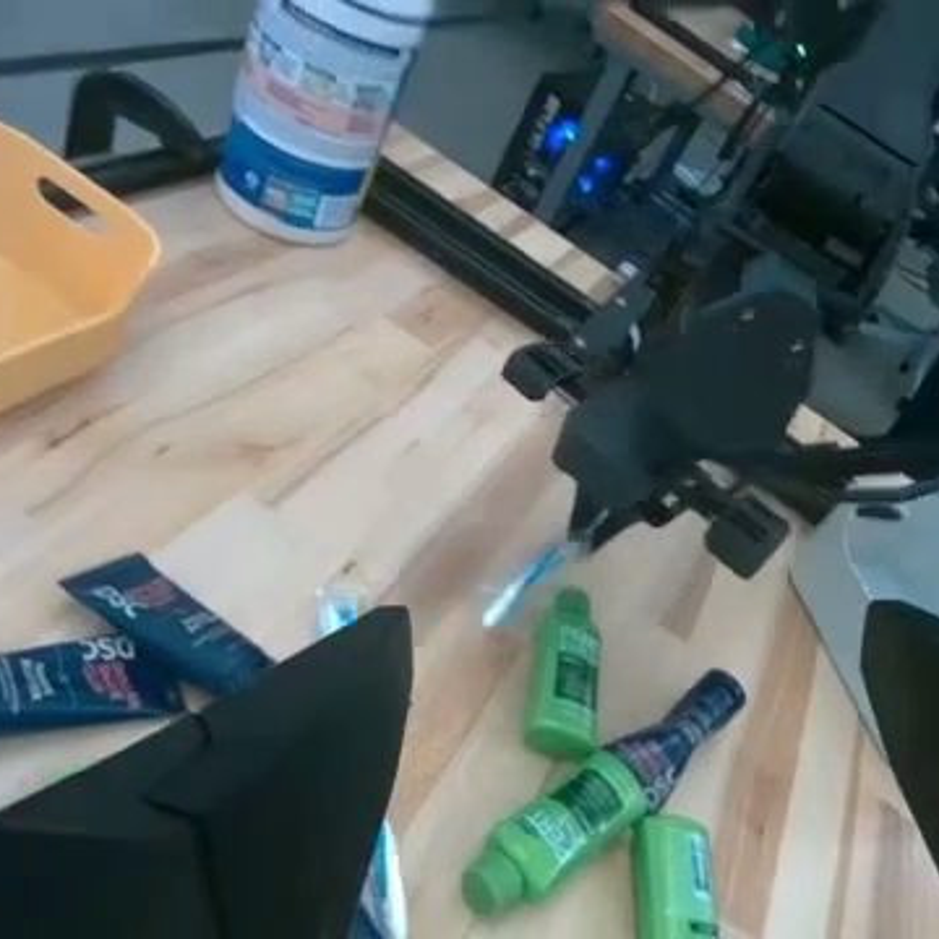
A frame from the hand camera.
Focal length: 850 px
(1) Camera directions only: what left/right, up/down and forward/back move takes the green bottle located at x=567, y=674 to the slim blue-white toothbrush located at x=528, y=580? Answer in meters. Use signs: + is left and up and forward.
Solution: [0.024, 0.042, 0.064]
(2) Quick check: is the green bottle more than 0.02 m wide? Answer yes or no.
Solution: Yes
